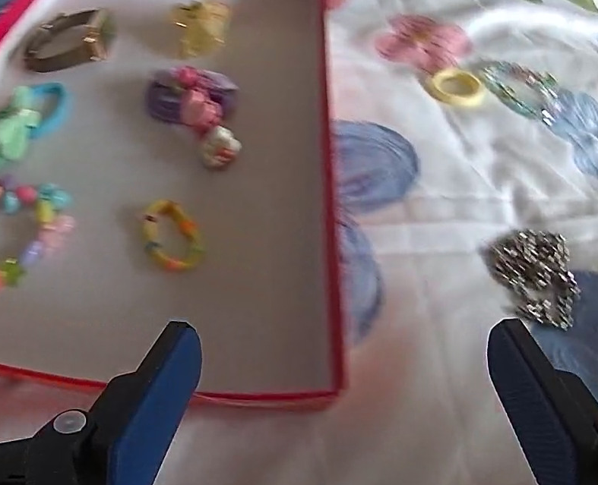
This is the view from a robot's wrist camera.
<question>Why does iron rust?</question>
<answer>Iron rusts because it reacts with oxygen and water to form iron oxides.</answer>
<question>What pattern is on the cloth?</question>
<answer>Floral</answer>
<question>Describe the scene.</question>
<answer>A shallow, red-edged tray or box holds colorful beaded bands, a hair tie and other small accessories. Beside it, a silver chain, a yellow ring and a beaded bracelet lie on a light cloth. Two dark gripper fingers reach in from the bottom of the view.</answer>
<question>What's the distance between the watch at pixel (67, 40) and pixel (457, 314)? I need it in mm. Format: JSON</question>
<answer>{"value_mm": 278}</answer>
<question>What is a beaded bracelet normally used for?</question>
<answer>It is worn around the wrist as decoration.</answer>
